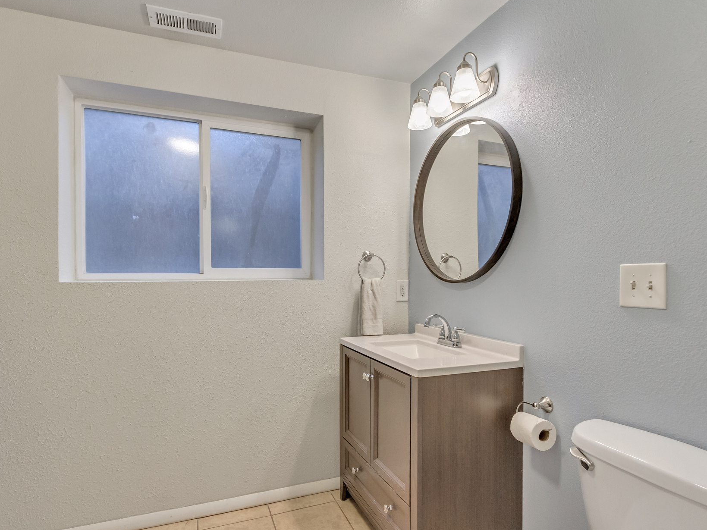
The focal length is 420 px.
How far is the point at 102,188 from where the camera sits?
188 cm

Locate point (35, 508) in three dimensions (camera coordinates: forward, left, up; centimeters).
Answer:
(161, 126, -96)

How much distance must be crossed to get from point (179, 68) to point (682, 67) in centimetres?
179

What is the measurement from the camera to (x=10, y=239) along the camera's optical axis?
1.59m

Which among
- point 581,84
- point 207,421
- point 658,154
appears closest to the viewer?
point 658,154

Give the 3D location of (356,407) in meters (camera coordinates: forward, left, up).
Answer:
(1.84, -0.01, -0.63)

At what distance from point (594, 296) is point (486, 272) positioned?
47 cm

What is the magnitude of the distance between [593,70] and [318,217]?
1.28 metres

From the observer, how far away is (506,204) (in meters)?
1.54

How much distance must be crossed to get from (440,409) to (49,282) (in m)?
1.57

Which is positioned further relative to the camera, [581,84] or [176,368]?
[176,368]

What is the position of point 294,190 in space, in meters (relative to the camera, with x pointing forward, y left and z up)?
(2.22, 0.32, 0.40)

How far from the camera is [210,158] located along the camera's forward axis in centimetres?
204

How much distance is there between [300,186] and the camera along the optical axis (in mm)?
2224

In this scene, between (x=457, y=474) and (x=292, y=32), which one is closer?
(x=457, y=474)

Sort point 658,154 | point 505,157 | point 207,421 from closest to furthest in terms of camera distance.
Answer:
point 658,154
point 505,157
point 207,421

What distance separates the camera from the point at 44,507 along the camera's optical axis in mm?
1615

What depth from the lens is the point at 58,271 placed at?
1646 millimetres

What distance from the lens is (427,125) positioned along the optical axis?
1.89m

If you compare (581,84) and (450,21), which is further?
(450,21)

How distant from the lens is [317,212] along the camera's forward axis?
7.03ft

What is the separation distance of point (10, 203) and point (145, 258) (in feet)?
1.72

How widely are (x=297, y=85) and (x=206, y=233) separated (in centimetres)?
84
